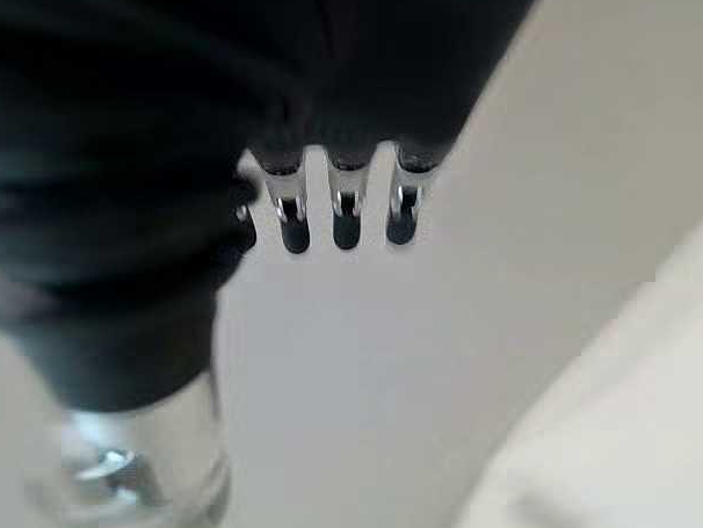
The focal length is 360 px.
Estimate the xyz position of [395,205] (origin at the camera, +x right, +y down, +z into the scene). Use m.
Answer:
(0.023, -0.031, 0.198)

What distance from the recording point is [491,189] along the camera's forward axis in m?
0.566

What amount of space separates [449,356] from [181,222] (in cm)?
59.4

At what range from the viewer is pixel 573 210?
1.878ft

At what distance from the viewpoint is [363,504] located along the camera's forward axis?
61.6 centimetres

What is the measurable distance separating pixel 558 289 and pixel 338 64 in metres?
0.631

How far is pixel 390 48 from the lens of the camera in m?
0.063

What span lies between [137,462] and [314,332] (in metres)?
0.481

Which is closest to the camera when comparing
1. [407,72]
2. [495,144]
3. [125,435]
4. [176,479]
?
[407,72]

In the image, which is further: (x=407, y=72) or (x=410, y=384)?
(x=410, y=384)

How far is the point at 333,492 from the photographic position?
621mm

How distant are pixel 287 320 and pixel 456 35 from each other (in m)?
0.550

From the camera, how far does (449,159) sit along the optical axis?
0.560 m

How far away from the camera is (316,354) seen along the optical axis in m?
0.592

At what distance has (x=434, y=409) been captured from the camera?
611 mm

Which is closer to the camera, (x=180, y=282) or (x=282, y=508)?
(x=180, y=282)

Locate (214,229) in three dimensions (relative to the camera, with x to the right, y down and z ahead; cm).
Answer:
(-2.5, -0.6, 6.6)

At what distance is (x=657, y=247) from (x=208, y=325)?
71.4cm

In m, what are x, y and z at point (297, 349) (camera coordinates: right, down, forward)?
(-0.089, 0.141, 0.590)

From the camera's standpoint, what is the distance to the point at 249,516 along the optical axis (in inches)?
24.14

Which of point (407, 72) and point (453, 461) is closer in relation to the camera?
point (407, 72)

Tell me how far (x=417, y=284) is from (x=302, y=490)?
0.406m

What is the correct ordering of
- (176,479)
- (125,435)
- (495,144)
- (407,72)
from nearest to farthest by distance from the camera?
(407,72) < (125,435) < (176,479) < (495,144)
